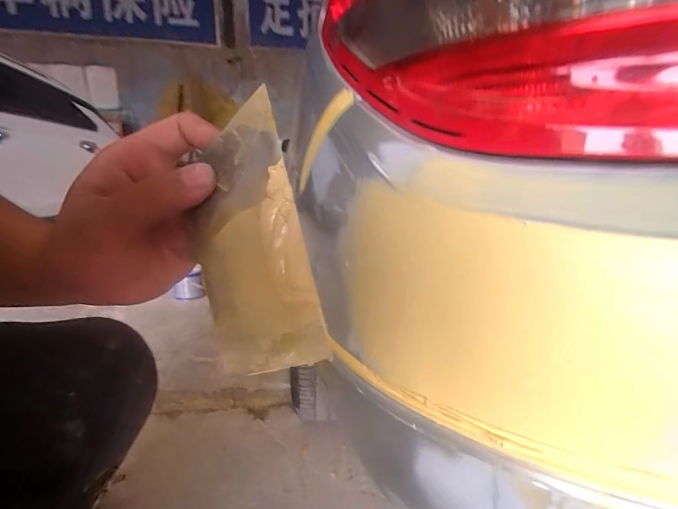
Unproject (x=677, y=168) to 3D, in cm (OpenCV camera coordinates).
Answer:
(18.5, -4.7, 18.8)

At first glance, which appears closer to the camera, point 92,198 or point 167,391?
point 92,198

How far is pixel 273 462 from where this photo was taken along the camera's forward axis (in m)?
0.867

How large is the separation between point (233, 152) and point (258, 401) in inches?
43.00

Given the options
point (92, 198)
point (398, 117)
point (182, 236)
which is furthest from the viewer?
point (398, 117)

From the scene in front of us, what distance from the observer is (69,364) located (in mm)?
401

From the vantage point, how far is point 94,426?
1.351 ft

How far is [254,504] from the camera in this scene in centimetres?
74.4

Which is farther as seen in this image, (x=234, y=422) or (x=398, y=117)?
(x=234, y=422)

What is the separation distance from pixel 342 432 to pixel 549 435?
2.869 feet

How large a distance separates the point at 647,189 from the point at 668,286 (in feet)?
0.182

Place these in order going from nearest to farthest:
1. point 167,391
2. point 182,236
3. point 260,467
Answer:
point 182,236, point 260,467, point 167,391

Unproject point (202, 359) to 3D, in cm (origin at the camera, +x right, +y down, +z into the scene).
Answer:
(-52.1, 40.6, 142.9)

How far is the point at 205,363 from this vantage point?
4.596 ft

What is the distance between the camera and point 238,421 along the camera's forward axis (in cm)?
104.3

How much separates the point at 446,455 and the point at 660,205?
0.201 meters

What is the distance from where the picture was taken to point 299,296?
0.182m

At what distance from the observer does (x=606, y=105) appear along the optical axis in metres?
0.202

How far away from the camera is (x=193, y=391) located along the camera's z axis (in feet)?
3.988

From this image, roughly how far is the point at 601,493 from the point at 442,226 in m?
0.176

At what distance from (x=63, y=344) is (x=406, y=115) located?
425 mm

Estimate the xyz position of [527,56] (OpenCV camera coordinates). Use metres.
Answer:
(0.121, -0.126, 0.230)

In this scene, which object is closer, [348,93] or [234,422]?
[348,93]
